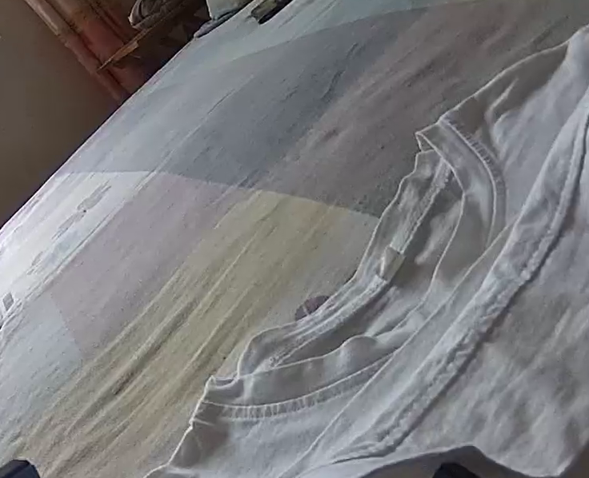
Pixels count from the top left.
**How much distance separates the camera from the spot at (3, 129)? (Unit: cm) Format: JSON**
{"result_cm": 210.4}

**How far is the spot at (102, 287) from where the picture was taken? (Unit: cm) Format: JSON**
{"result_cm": 48.9}

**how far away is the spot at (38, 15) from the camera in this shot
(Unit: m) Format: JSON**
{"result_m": 2.103}

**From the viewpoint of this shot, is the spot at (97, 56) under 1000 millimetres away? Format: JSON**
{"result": false}

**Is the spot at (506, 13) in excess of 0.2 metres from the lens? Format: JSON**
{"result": true}

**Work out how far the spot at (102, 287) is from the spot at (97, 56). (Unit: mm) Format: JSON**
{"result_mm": 1885}

